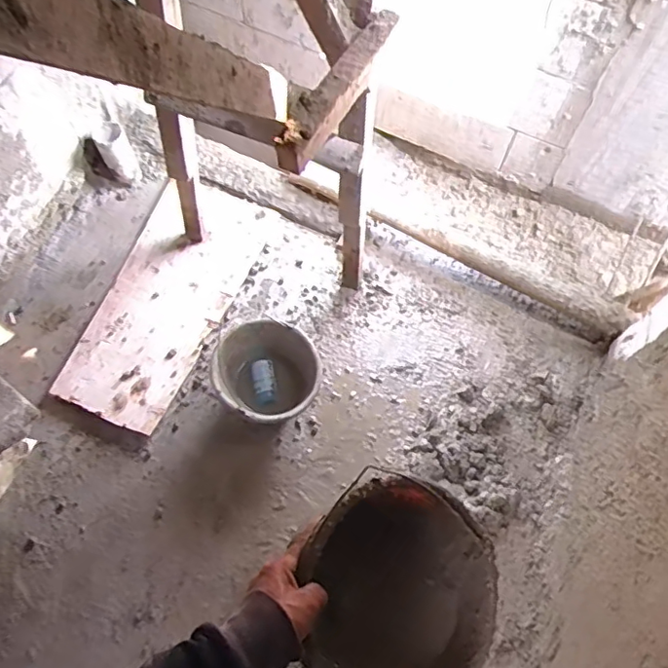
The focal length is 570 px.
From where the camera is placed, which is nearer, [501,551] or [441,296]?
[501,551]

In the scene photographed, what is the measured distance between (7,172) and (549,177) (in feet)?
4.753

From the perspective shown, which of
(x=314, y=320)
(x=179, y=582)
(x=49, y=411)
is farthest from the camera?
(x=314, y=320)

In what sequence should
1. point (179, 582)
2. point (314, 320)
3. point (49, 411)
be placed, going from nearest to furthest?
point (179, 582)
point (49, 411)
point (314, 320)

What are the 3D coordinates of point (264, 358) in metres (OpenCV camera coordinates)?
(-0.174, 0.062, 1.421)

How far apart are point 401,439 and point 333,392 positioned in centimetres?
21.4

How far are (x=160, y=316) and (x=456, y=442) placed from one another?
84.2 centimetres

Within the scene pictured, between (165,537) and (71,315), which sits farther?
(71,315)

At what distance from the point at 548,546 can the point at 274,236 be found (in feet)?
3.629

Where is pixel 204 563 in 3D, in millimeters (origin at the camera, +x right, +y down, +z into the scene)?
(-301, 531, 1317)

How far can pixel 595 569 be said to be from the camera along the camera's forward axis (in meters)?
1.141

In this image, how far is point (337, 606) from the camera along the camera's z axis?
2.207 ft

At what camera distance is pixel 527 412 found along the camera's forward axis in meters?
1.506

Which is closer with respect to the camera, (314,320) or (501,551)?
(501,551)

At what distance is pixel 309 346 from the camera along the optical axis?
4.450ft

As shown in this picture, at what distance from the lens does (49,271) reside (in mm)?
1520

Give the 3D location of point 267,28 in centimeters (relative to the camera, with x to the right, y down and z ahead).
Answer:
(-19.5, -89.2, 166.3)

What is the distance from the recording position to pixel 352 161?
114.5 cm

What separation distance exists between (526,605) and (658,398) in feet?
1.854

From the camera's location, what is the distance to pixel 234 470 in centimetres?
140.1

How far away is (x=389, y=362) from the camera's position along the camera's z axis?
155.2 centimetres

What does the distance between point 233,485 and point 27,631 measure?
0.509 meters

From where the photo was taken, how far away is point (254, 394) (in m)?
1.439
